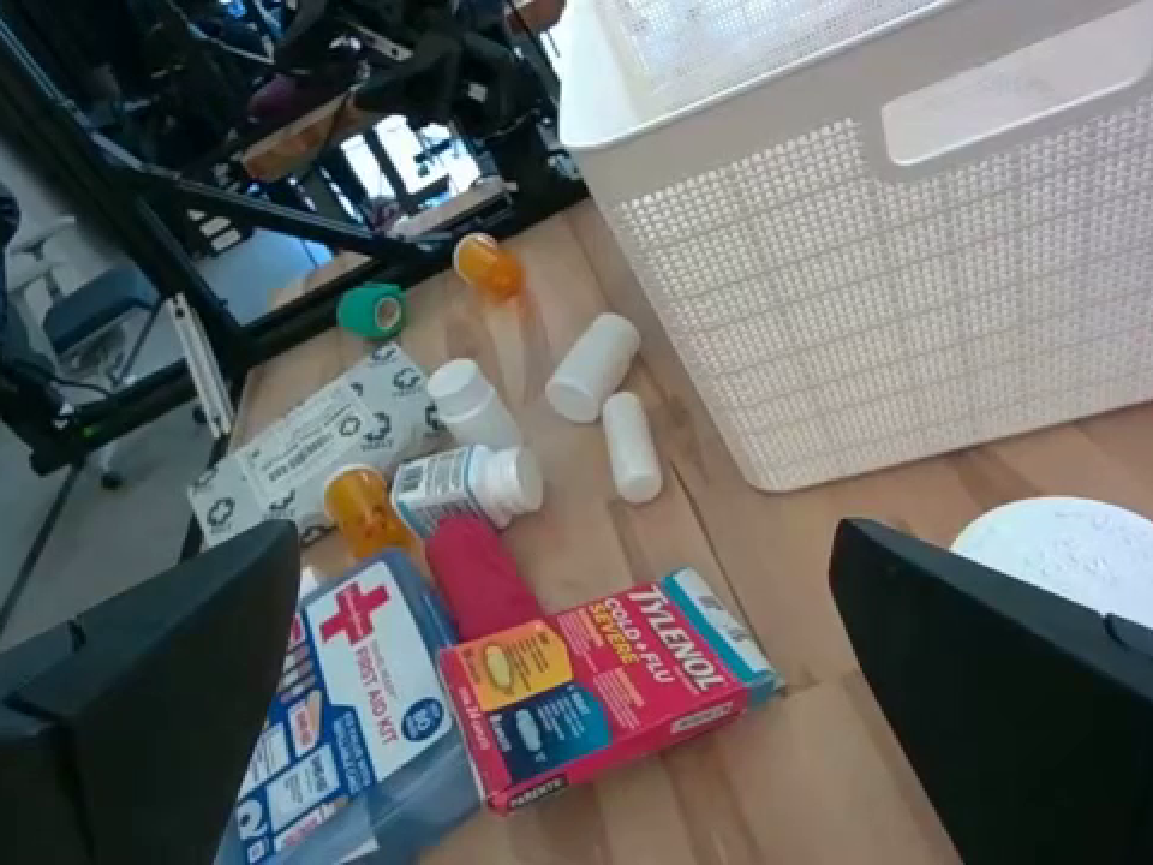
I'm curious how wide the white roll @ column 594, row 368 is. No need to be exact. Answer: Roughly 4 centimetres.
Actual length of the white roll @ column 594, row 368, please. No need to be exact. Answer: I'd guess 8 centimetres.
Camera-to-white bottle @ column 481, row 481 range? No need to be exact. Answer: It's 45 centimetres away.
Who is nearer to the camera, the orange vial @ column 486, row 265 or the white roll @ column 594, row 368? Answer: The nearer one is the white roll.
